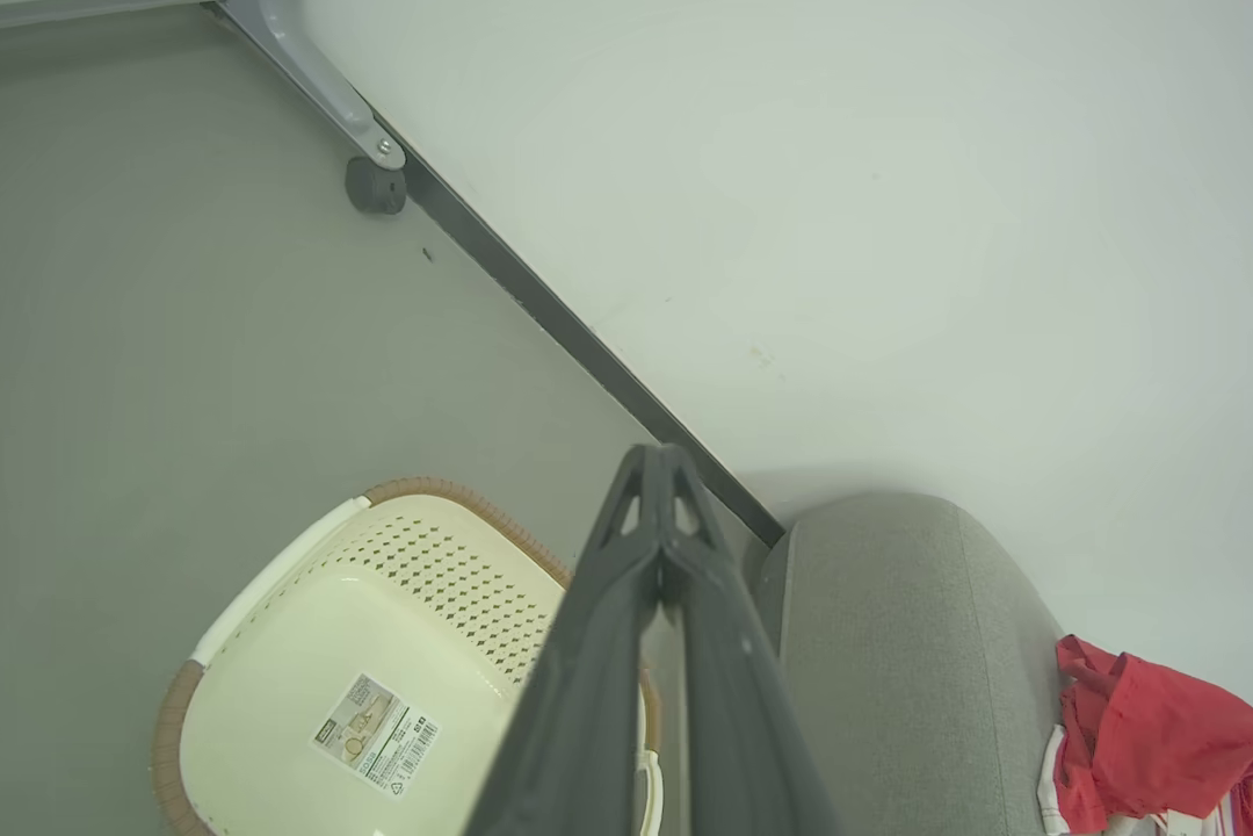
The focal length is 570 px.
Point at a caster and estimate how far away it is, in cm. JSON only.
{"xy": [374, 184], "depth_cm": 59.3}
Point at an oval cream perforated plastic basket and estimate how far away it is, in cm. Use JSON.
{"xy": [348, 683], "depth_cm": 44.6}
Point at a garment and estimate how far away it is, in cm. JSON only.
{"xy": [1163, 747], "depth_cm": 48.9}
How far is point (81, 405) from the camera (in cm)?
38.0
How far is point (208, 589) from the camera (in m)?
0.399
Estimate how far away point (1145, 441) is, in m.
0.661
